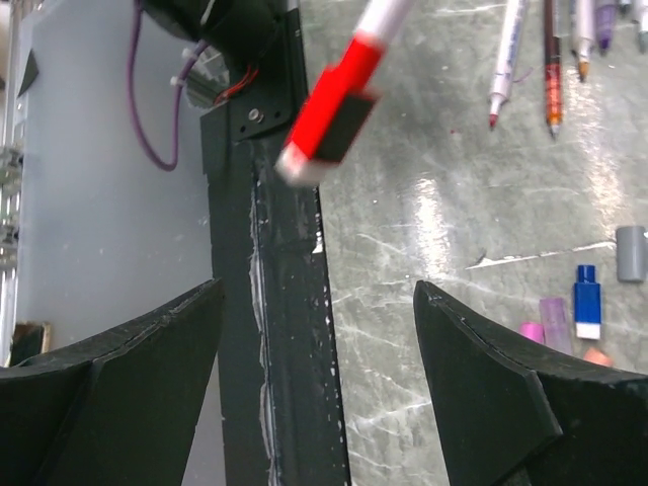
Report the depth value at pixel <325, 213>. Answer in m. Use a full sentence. Seen from the camera, pixel <325, 213> lies at a depth of 0.328 metres.
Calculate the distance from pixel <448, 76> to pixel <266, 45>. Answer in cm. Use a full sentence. The straight-line distance between pixel <448, 76> and pixel <266, 45> is 17.0 centimetres.
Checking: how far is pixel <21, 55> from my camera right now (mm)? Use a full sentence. Looking through the camera, pixel <21, 55> is about 659 millimetres away.
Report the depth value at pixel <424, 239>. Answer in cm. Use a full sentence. In this image, the depth of pixel <424, 239> is roughly 28.5 centimetres.
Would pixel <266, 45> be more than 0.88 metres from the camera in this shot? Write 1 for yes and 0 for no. 0
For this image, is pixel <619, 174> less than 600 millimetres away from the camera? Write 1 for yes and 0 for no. 1
